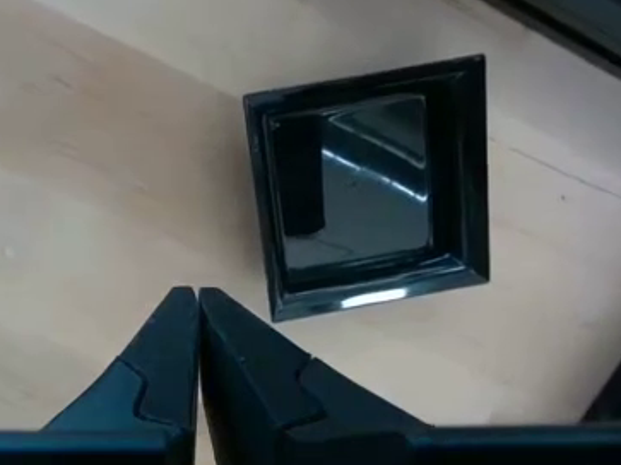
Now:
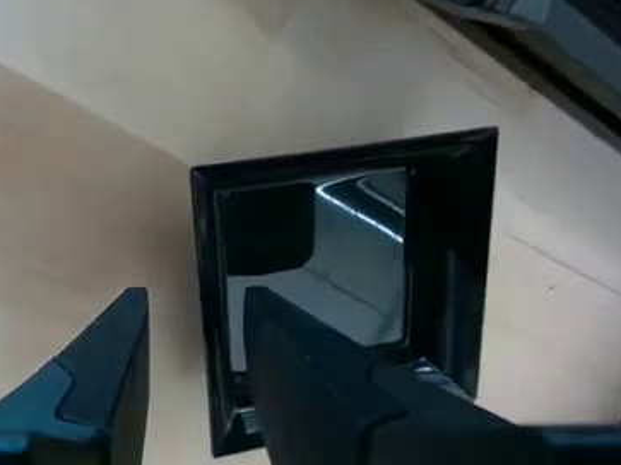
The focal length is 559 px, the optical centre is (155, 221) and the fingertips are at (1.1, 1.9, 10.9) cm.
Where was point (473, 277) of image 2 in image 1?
[476, 188]
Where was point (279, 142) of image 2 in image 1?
[315, 74]
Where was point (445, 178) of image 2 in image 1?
[447, 101]
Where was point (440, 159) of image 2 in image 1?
[442, 84]
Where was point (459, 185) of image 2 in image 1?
[460, 107]
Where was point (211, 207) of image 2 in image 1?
[261, 129]
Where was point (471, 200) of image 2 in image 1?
[470, 116]
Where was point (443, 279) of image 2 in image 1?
[457, 191]
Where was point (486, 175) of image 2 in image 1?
[479, 96]
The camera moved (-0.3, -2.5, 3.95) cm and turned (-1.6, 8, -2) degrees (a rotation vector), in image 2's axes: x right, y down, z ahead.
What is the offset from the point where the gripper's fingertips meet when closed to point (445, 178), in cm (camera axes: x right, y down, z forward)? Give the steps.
In image 1: (447, 101)
Lens distortion: small
Without the rotation = (447, 101) rotated by (1.6, -8, 2) degrees = (359, 101)
Disparity in x = 359 − 445 = -86 px
Pixels from centre = 359 − 155 = 204 px
Depth = (focal length × move right − pixels from centre × move ahead) ÷ disparity = (559 × (-0.3) − 204 × 3.95) ÷ (-86) = (-167.7 − 805.8) ÷ (-86) = -973.5 ÷ (-86) = 11.3 cm
Right of the camera = (x − centre x) × depth ÷ focal length = (445 − 155) × 11.3 ÷ 559 = 5.9 cm
Down from the camera = (y − centre y) × depth ÷ focal length = (178 − 221) × 11.3 ÷ 559 = -0.9 cm
Offset = (right, down, depth) − fingertips = (5.9, -0.9, 11.3) − (1.1, 1.9, 10.9) = (4.8, -2.8, 0.4) cm
Between the fingers? no
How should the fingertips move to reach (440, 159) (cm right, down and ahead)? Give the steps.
In image 1: (442, 84)
Lens distortion: small
Without the rotation = (442, 84) rotated by (1.6, -8, 2) degrees = (355, 84)
Disparity in x = 355 − 440 = -85 px
Pixels from centre = 355 − 155 = 200 px
Depth = (focal length × move right − pixels from centre × move ahead) ÷ disparity = (559 × (-0.3) − 200 × 3.95) ÷ (-85) = (-167.7 − 790) ÷ (-85) = -957.7 ÷ (-85) = 11.3 cm
Right of the camera = (x − centre x) × depth ÷ focal length = (440 − 155) × 11.3 ÷ 559 = 5.8 cm
Down from the camera = (y − centre y) × depth ÷ focal length = (159 − 221) × 11.3 ÷ 559 = -1.3 cm
Offset = (right, down, depth) − fingertips = (5.8, -1.3, 11.3) − (1.1, 1.9, 10.9) = (4.7, -3.2, 0.4) cm
Between the fingers? no
